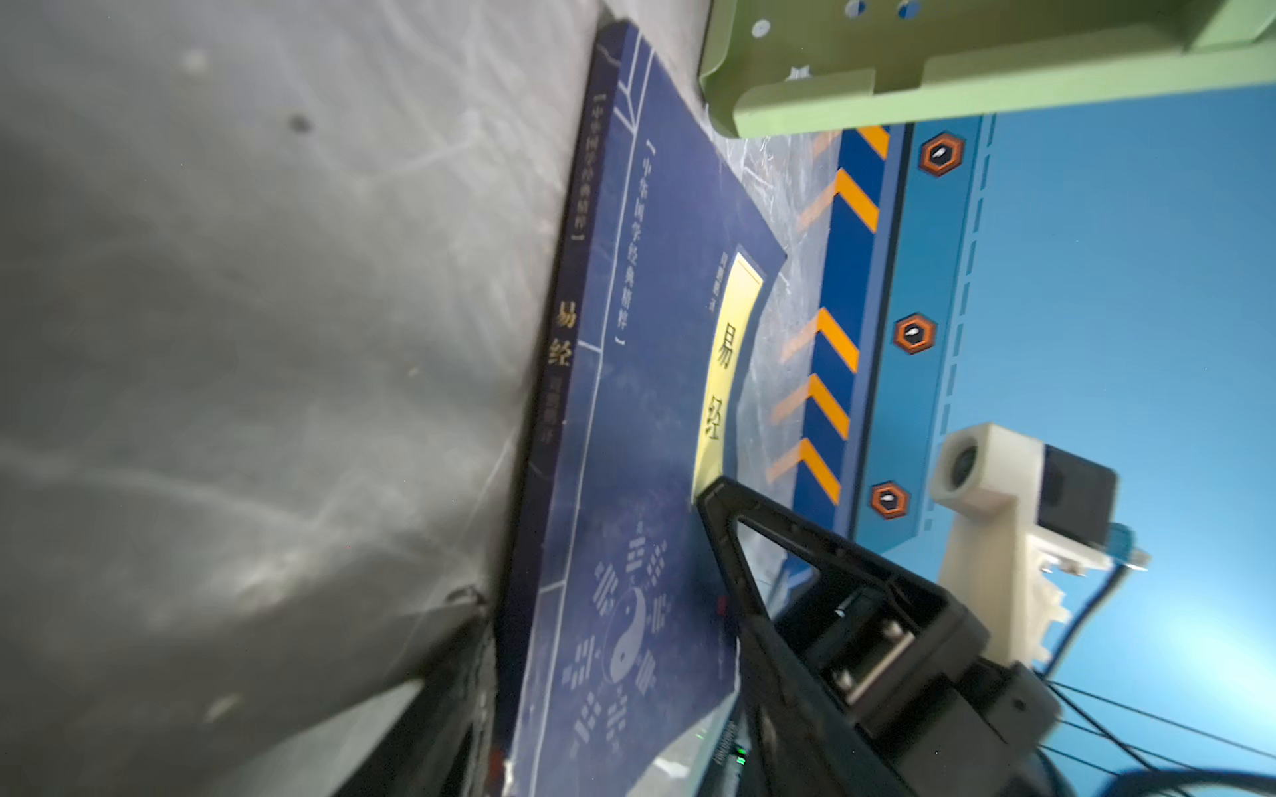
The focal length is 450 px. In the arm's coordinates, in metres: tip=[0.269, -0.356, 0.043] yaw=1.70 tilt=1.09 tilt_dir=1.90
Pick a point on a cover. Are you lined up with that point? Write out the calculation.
Cover: at (656, 414)
Spot straight below the gripper: (554, 620)
Error right in the image ≈ 0.049 m
Error up in the image ≈ 0.031 m
Image right, in the arm's axes = (cos(yaw), sin(yaw)) = (cos(1.70), sin(1.70)) = (-0.129, 0.992)
Image up, in the arm's axes = (-sin(yaw), cos(yaw)) = (-0.992, -0.129)
Move = error right × image right + error up × image up = 0.049 × (-0.129, 0.992) + 0.031 × (-0.992, -0.129) = (-0.037, 0.045) m
New position = tip + move = (0.269, -0.356) + (-0.037, 0.045) = (0.232, -0.311) m
Length of the move = √((-0.037)² + 0.045²) = 0.058 m
Lined up (within 0.02 m)? 0.058 ≥ 0.02, so no
